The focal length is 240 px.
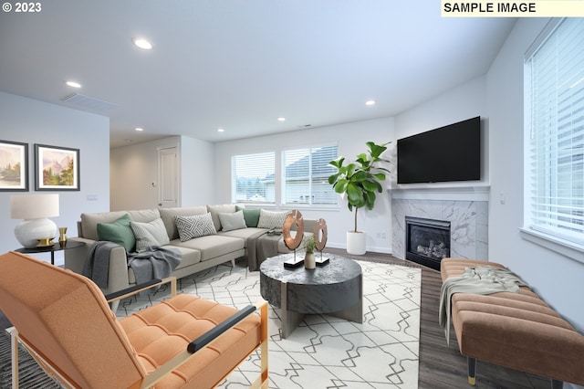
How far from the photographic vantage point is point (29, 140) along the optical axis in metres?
3.62

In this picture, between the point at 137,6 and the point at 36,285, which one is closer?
the point at 36,285

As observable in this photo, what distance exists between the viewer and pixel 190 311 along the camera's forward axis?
4.65 ft

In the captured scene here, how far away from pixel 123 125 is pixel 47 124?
1.29m

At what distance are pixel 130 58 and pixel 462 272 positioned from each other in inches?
150

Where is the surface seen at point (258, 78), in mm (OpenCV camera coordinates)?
(-409, -1430, 2949)

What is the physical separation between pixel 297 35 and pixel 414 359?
107 inches

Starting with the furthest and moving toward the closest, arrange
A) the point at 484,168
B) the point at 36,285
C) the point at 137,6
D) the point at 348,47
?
the point at 484,168
the point at 348,47
the point at 137,6
the point at 36,285

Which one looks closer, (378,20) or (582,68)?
(582,68)

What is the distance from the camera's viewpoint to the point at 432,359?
1668mm

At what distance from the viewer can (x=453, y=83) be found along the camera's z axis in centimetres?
317

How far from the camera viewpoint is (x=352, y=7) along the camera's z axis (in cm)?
182

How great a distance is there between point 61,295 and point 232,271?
2865mm

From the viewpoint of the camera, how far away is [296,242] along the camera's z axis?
225 cm

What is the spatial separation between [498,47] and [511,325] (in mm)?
2598

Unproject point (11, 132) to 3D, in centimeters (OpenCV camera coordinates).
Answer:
(-405, -89, 346)

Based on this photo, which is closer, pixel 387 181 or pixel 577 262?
pixel 577 262

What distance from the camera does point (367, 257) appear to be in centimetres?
425

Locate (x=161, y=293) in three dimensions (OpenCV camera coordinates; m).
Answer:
(-1.46, 1.11, 2.69)

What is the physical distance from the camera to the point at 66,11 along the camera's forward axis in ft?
6.00

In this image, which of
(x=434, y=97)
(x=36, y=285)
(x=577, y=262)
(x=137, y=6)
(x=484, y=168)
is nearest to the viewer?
(x=36, y=285)

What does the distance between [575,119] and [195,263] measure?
3.46 meters

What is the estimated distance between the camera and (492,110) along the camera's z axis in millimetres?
2664
